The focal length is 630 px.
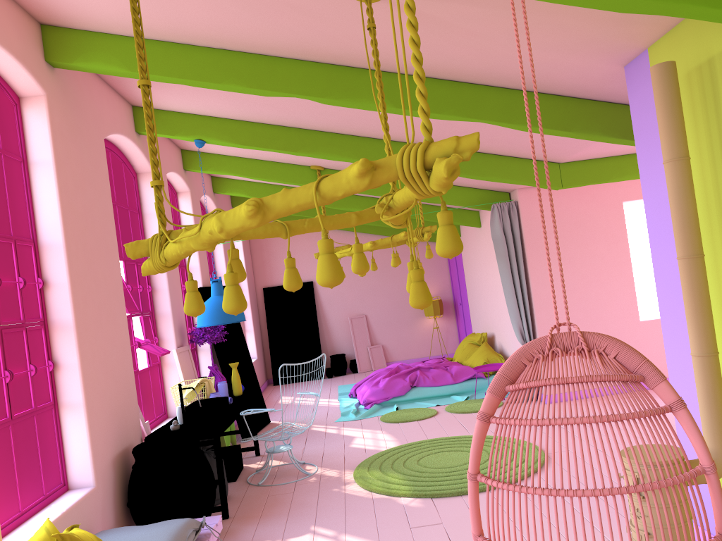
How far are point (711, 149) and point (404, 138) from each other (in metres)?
3.67

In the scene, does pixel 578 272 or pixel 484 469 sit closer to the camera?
pixel 484 469

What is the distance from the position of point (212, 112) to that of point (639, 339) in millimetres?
6227

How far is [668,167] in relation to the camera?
10.6ft

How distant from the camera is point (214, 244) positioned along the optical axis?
267 centimetres

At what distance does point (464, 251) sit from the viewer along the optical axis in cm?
1251

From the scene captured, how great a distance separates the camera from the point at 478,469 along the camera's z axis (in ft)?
7.14

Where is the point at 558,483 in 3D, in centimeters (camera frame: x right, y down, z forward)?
(167, 175, 531)

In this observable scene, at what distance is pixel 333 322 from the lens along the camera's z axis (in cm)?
1436

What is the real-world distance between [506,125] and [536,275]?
4055mm

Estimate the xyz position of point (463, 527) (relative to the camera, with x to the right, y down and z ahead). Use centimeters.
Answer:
(76, 186, 465)

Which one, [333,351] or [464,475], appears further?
[333,351]

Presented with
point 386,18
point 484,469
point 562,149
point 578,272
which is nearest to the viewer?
point 386,18

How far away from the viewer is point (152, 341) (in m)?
6.88

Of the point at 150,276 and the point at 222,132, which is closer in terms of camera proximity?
the point at 222,132

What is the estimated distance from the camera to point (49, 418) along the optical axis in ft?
14.5

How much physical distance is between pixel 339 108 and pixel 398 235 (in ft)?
7.65

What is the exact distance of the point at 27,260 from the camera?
440cm

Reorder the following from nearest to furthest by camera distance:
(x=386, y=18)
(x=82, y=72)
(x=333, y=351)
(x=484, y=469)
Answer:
(x=386, y=18), (x=82, y=72), (x=484, y=469), (x=333, y=351)

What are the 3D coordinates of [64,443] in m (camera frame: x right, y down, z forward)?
(-2.14, 1.20, 4.52)

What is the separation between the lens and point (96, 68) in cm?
467

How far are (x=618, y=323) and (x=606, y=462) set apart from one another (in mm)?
7031

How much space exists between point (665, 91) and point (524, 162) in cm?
357
